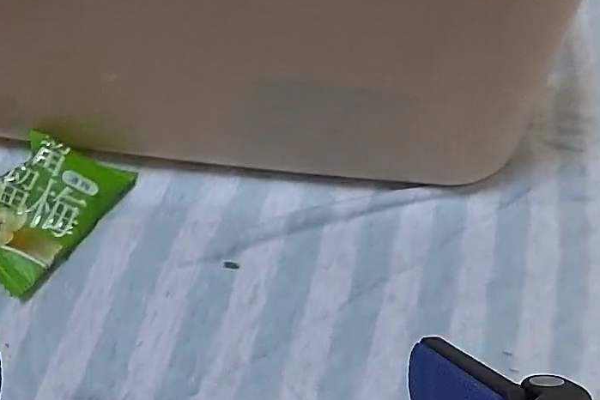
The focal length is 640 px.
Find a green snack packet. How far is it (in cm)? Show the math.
Location: (38, 215)
Edge pixels: (9, 170), (81, 241)
Size in pixels = √((81 - 9)² + (241 - 170)²) = 101 px
Physical size ≈ 3.7 cm
Distance from the camera = focal length × physical size / size in pixels = 640 × 3.7 / 101 = 23.4 cm
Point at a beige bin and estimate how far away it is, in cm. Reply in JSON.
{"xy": [201, 39], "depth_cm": 18.4}
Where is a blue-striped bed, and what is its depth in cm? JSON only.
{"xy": [347, 280], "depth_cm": 20.9}
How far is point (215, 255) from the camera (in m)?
0.219
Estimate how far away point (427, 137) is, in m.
0.203
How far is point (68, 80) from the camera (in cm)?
21.2
